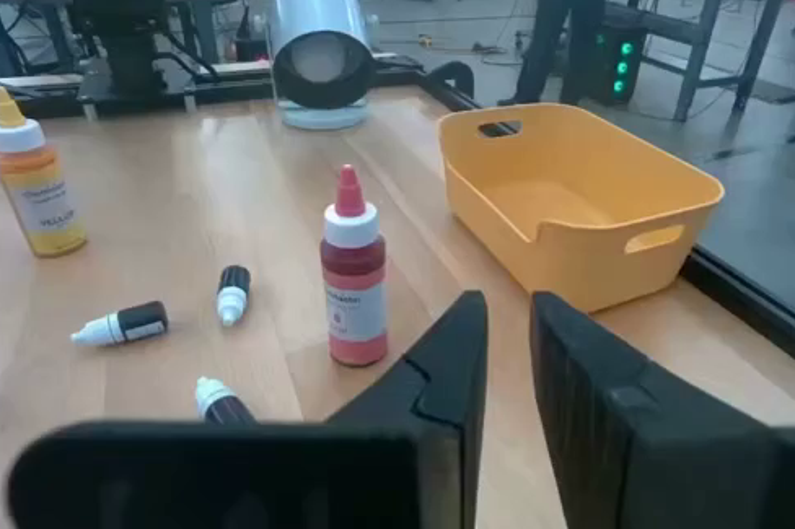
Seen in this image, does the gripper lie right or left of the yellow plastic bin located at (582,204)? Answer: Left
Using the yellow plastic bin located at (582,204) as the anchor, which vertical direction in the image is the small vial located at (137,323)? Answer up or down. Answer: Down
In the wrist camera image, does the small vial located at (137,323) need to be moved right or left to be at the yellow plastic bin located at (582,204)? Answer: Right
